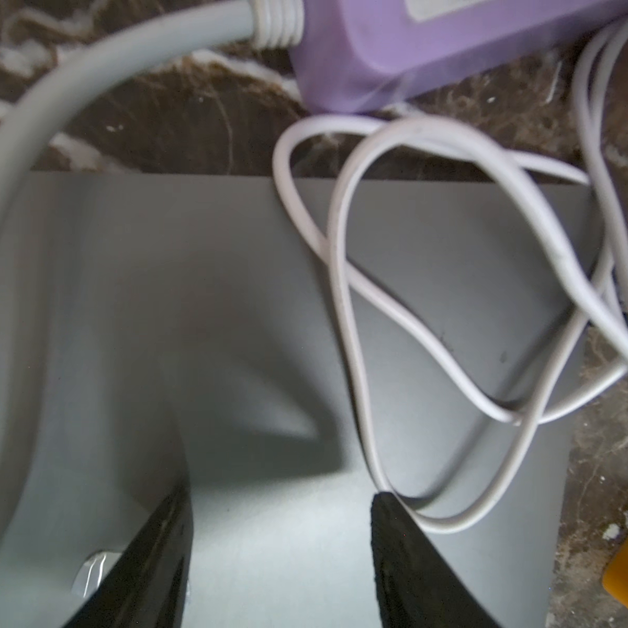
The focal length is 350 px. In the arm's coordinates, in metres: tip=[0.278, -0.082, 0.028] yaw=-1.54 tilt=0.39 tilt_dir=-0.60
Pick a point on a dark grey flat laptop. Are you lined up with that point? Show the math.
Dark grey flat laptop: pixel (159, 282)
Spot straight below the gripper: (271, 493)
Gap right in the image ≈ -0.028 m
Gap up in the image ≈ 0.059 m
Image right, in the arm's axes = (cos(yaw), sin(yaw)) = (cos(-1.54), sin(-1.54)) = (0.031, -1.000)
Image up, in the arm's axes = (-sin(yaw), cos(yaw)) = (1.000, 0.031)
Move = gap right × image right + gap up × image up = -0.028 × (0.031, -1.000) + 0.059 × (1.000, 0.031) = (0.058, 0.030) m
Goal = tip + move = (0.278, -0.082) + (0.058, 0.030) = (0.336, -0.052) m
Length of the move = √(0.058² + 0.030²) = 0.065 m
Lined up (within 0.02 m)? 0.065 ≥ 0.02, so no
